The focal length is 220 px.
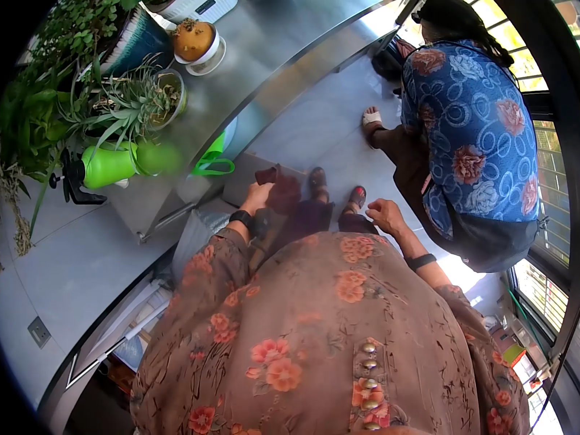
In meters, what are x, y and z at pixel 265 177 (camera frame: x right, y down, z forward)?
(-0.071, -0.115, 0.635)

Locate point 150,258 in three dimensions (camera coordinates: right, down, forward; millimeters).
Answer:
(-677, 192, 910)

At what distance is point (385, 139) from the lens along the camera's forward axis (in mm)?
812

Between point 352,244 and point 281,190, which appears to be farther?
point 281,190

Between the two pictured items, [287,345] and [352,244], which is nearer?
[287,345]

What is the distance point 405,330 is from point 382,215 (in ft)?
1.120

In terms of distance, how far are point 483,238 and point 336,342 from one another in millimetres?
438

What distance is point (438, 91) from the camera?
1.108ft

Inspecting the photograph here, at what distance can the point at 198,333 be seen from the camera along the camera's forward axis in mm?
171

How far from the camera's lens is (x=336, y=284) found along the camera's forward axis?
243mm

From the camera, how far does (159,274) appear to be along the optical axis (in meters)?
1.204

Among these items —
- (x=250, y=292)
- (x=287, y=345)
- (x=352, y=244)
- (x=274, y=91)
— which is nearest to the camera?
(x=287, y=345)

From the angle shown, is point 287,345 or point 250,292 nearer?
point 287,345

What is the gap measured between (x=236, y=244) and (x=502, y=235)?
22.88 inches

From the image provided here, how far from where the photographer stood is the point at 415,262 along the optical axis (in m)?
0.400

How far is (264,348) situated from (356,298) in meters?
0.113

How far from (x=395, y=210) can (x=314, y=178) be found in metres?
0.767

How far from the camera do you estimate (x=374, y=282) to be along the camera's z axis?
245mm

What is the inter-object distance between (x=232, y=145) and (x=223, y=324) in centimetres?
70.7

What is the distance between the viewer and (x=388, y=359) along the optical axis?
151 mm

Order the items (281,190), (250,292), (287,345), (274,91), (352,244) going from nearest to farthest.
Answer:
(287,345), (250,292), (352,244), (281,190), (274,91)

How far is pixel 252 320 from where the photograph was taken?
18.9 centimetres

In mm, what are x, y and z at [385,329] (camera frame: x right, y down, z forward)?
(90, 109, 182)
